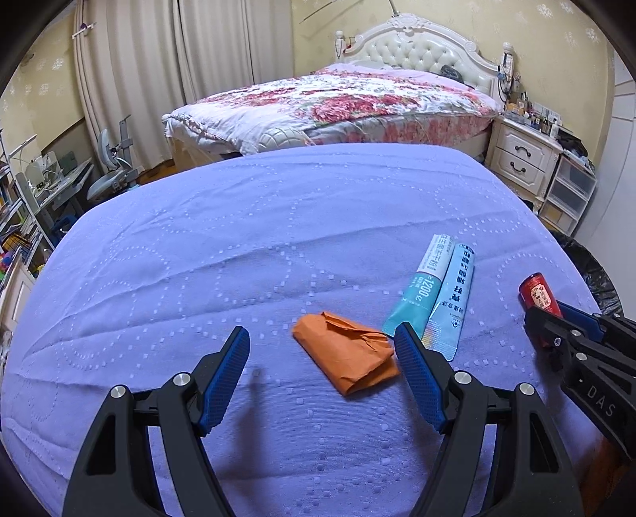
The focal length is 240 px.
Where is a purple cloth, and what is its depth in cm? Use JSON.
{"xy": [239, 255], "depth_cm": 18.4}
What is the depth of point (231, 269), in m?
0.175
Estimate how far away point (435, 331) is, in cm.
12.8
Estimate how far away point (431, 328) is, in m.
0.129
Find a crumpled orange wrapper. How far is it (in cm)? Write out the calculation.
Position in the image: (347, 353)
Edge pixels: (320, 369), (371, 327)
Size in the image = √((371 - 320)² + (369 - 327)²) = 66 px
Physical size ≈ 3.4 cm
Depth = focal length · physical size / size in the image = 240 · 3.4 / 66 = 12.4 cm
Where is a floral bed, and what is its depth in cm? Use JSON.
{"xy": [342, 103], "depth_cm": 53.8}
